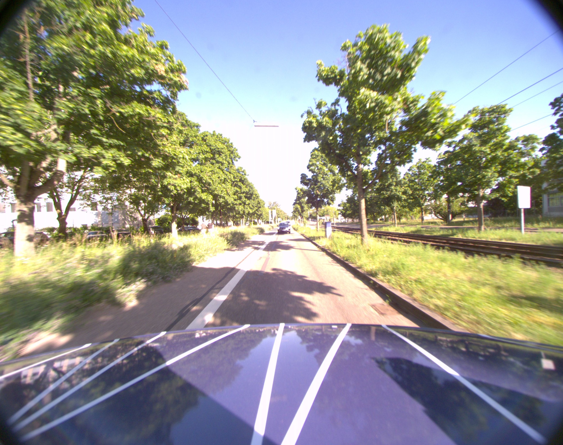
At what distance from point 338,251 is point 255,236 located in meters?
15.5

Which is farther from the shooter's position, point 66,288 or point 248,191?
point 248,191

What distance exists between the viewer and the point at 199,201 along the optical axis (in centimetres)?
2019

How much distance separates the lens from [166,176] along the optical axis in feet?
32.5

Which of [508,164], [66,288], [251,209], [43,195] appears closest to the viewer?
[66,288]

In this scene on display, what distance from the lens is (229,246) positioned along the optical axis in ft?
40.9

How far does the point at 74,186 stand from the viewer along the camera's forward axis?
17048 mm

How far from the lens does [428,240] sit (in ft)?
52.3

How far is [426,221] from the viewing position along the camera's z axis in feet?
132

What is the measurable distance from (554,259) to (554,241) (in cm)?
453

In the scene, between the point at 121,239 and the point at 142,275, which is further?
the point at 121,239

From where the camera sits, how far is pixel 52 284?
3620 millimetres

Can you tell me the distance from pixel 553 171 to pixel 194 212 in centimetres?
3868

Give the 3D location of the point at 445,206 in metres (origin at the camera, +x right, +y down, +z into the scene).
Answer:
(28.88, -3.17, 34.97)

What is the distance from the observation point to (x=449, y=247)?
11.4 metres

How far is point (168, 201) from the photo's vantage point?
17694 millimetres

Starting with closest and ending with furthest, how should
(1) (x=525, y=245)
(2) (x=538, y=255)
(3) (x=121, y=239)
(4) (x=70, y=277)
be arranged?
(4) (x=70, y=277) → (2) (x=538, y=255) → (1) (x=525, y=245) → (3) (x=121, y=239)

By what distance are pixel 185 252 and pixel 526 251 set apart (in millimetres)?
15461

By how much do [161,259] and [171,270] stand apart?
740mm

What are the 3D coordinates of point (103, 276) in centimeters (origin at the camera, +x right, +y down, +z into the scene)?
(-372, 108, 411)

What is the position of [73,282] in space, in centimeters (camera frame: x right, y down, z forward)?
(-397, 110, 376)

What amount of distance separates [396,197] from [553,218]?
23.5m

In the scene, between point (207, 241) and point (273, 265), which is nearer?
point (273, 265)
